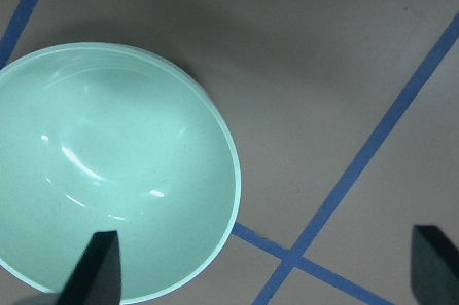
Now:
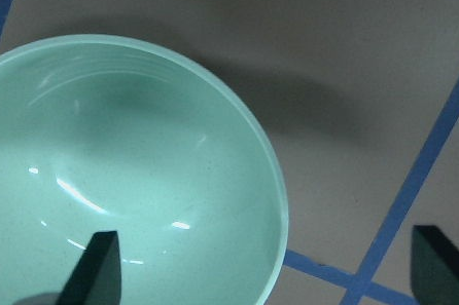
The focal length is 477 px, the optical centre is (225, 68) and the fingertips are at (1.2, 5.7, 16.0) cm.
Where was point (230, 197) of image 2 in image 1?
[197, 176]
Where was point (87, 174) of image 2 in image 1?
[85, 144]
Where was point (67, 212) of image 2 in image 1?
[66, 172]
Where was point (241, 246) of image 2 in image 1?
[200, 216]
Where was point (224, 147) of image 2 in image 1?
[198, 137]
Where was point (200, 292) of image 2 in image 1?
[164, 248]
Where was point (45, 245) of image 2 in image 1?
[45, 196]
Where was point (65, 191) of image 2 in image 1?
[66, 156]
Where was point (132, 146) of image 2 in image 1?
[124, 126]
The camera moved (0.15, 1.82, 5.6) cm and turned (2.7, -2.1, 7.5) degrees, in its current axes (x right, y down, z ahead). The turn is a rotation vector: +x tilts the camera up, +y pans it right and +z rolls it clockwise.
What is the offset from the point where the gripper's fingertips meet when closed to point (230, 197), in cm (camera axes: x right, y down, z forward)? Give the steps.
Match in image 1: (197, 176)
Lens distortion: small
Corrected for the turn = (197, 176) rotated by (-2.7, 2.1, -7.5) degrees = (230, 201)
Shift in y = 201 - 197 = 4 px, too small to triangulate
Estimated depth ≈ 23.5 cm
Right of the camera = (x - centre x) · depth / focal length = (230 - 225) · 23.5 / 477 = 0.2 cm
Down from the camera = (y - centre y) · depth / focal length = (197 - 68) · 23.5 / 477 = 6.4 cm
Offset = (right, down, depth) - fingertips = (0.2, 6.4, 23.5) - (1.2, 5.7, 16.0) = (-1.0, 0.7, 7.5) cm
Would the fingertips close on that exact spot? no
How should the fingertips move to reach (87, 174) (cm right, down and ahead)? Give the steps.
Match in image 1: (85, 144)
Lens distortion: small
Corrected for the turn = (85, 144) rotated by (-2.7, 2.1, -7.5) degrees = (115, 183)
Shift in x = 115 - 87 = 28 px
Pixels from centre = 115 - 225 = -110 px
Depth = (focal length · move right - pixels from centre · move ahead) / shift = (477 · 0.15 - (-110) · 5.6) / 28 = (71.55 - (-616)) / 28 = 687.55 / 28 = 24.6 cm
Right of the camera = (x - centre x) · depth / focal length = (87 - 225) · 24.6 / 477 = -7.1 cm
Down from the camera = (y - centre y) · depth / focal length = (174 - 68) · 24.6 / 477 = 5.5 cm
Offset = (right, down, depth) - fingertips = (-7.1, 5.5, 24.6) - (1.2, 5.7, 16.0) = (-8.3, -0.2, 8.6) cm
Would the fingertips close on that exact spot? no
